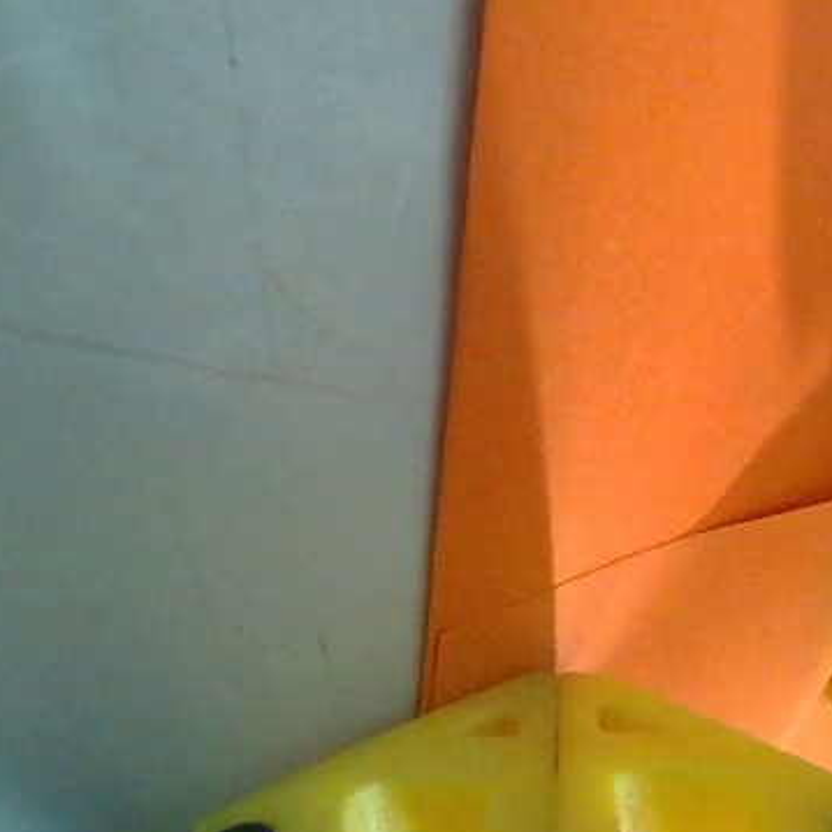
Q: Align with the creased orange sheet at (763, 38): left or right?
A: To bring the tool in line with the creased orange sheet at (763, 38), nudge it right.
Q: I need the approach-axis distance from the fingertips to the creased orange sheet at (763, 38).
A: The approach depth from the fingertips to the creased orange sheet at (763, 38) is about 2.4 cm.
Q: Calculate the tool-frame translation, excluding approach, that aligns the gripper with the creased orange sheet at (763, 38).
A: To line the gripper up with the creased orange sheet at (763, 38) in its own frame, it should move 2.0 cm to the right and 6.4 cm up.
